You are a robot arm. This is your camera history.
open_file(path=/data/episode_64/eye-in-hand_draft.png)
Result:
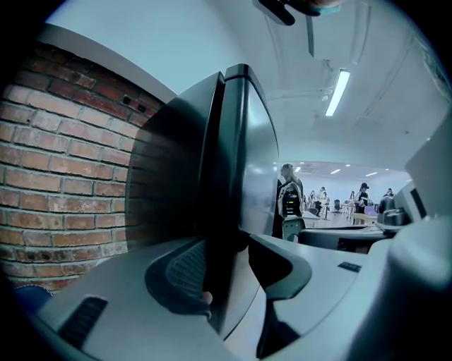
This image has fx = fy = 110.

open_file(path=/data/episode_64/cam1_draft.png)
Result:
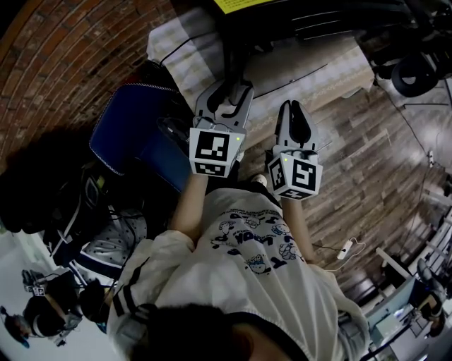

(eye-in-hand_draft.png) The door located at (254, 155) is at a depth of 4.3 inches.
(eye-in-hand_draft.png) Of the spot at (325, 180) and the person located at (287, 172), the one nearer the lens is the person located at (287, 172).
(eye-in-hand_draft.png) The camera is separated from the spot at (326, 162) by 91.0 inches.
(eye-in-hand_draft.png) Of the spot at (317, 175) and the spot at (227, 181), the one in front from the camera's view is the spot at (227, 181).
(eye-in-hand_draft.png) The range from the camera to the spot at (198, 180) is 4.0 inches.
